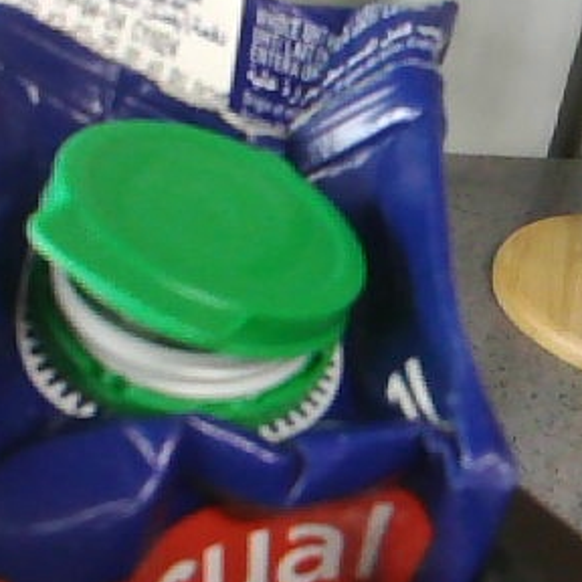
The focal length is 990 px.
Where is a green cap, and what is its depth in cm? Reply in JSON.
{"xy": [184, 227], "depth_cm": 7.8}
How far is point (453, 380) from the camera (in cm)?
7.7
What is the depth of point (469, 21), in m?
0.552
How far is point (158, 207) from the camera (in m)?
0.079
